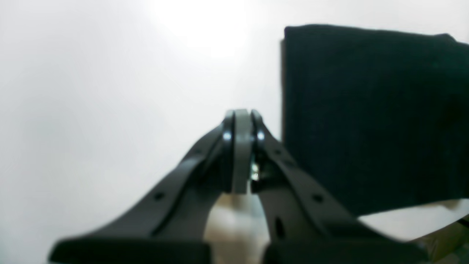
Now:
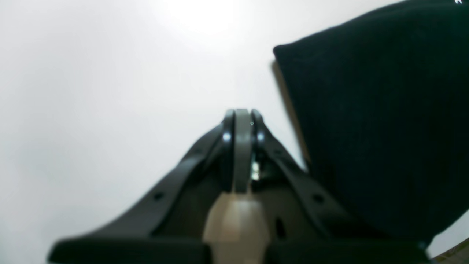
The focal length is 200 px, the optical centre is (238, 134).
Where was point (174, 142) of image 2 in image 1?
hidden
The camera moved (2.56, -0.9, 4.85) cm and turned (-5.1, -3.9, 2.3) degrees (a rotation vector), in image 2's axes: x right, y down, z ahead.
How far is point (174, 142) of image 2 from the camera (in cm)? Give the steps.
Same point in image 1: hidden, so can't triangulate
Depth by eye ~ 11.6 cm
